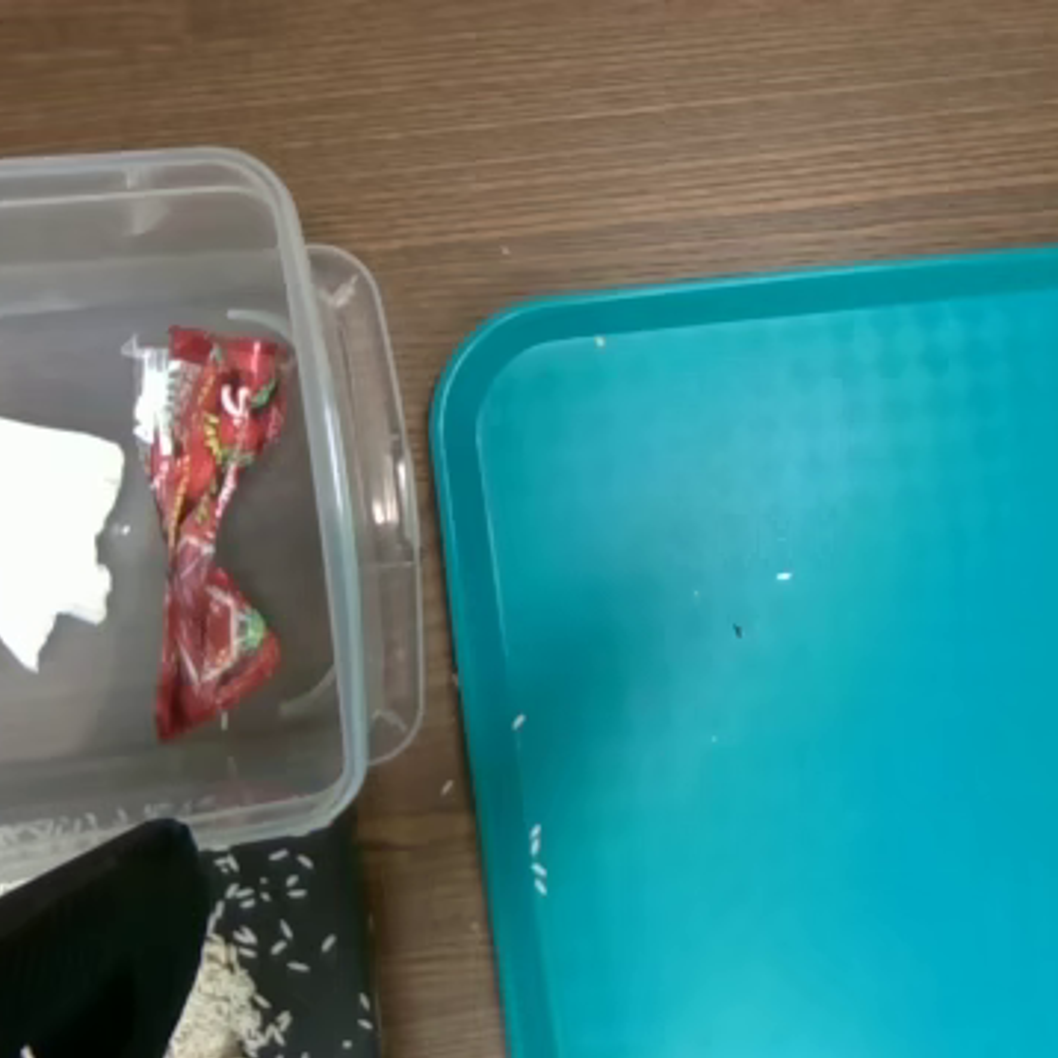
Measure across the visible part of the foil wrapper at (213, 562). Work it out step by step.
Actual size ≈ 12.8 cm
Edge pixels: (210, 720), (219, 339)
Size in the image = √((219 - 210)² + (720 - 339)²) = 381 px
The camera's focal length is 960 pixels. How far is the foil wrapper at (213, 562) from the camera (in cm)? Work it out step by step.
Depth = focal length · actual size / size in the image = 960 · 12.8 / 381 = 32.3 cm
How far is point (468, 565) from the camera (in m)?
0.35
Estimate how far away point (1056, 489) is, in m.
0.38
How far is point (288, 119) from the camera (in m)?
0.35
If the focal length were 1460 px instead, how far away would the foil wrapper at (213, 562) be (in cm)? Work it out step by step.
Depth = focal length · actual size / size in the image = 1460 · 12.8 / 381 = 49.0 cm
